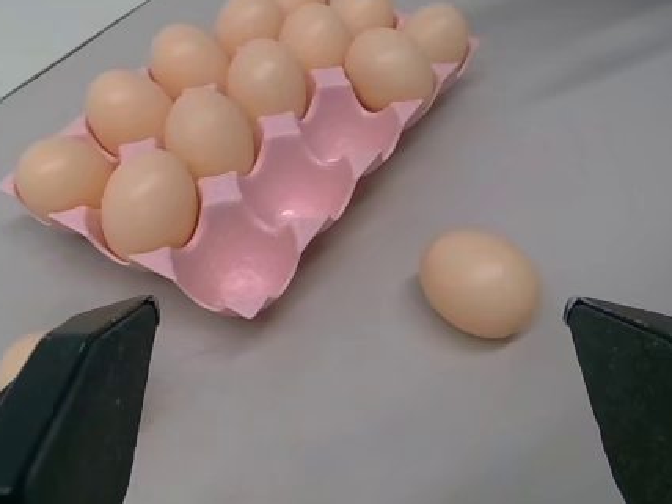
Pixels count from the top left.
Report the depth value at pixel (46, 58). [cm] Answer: 37.1 cm.
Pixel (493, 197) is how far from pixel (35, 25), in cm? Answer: 31.2 cm.
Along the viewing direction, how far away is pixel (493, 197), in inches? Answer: 11.8 in.
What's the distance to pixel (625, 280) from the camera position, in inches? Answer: 10.5 in.
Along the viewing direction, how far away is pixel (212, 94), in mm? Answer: 270 mm.
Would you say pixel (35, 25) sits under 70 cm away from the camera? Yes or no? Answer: Yes.
